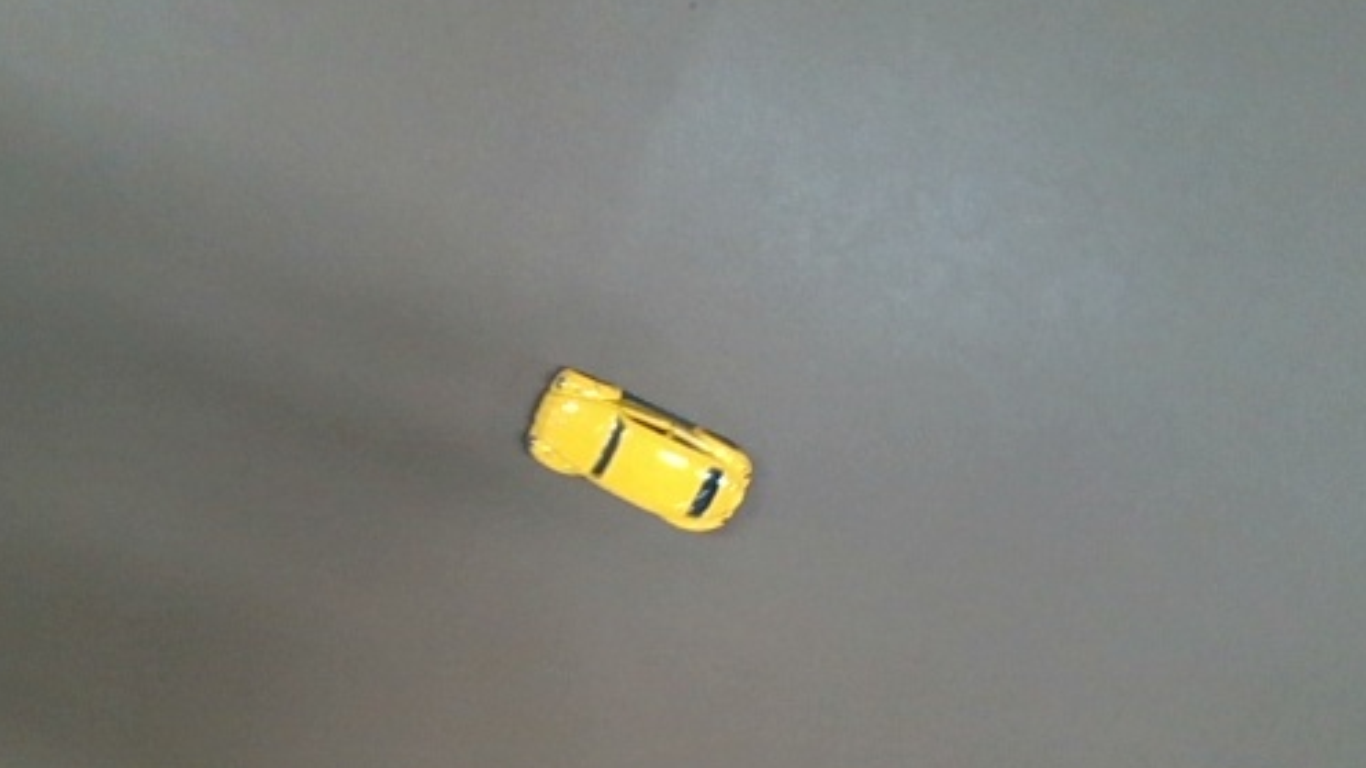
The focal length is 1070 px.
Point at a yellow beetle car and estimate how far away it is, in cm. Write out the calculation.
Pixel: (665, 466)
Edge pixels: (538, 405), (739, 503)
Size in pixels = √((739 - 538)² + (503 - 405)²) = 224 px
Real size ≈ 10.4 cm
Depth = focal length · real size / size in pixels = 1070 · 10.4 / 224 = 49.7 cm
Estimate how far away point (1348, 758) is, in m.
0.540
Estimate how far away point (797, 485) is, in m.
0.522
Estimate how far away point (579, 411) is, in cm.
48.9
